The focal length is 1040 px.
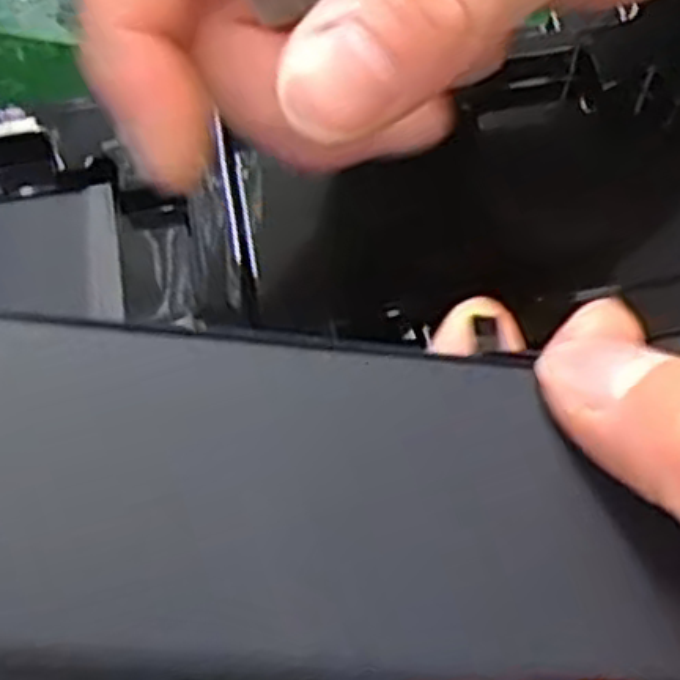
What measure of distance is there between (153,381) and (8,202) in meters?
0.128

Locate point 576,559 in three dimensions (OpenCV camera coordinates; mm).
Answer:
(30, 28, 132)

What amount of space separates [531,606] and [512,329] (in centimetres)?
4.0

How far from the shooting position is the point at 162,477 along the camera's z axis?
12.6cm

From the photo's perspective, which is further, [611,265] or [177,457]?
[611,265]

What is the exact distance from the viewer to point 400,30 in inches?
5.48

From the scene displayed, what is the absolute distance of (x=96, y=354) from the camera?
0.130m

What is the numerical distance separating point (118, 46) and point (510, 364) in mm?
74

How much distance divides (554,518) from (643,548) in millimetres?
12

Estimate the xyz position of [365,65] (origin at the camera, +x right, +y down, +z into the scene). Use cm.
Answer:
(0.3, -3.7, 13.9)

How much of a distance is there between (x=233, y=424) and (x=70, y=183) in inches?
5.07

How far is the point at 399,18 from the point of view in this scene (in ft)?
0.457

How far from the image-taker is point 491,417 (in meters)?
0.140

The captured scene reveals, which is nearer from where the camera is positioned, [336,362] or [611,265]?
[336,362]

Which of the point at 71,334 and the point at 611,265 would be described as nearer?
the point at 71,334

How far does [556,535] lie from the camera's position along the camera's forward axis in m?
0.134

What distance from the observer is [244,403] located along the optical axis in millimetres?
132

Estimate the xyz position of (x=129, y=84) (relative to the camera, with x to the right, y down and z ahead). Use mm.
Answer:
(-32, -38, 155)

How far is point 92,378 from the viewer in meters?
0.129

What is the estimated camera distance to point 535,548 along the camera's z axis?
13.2cm

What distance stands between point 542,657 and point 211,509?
0.042m
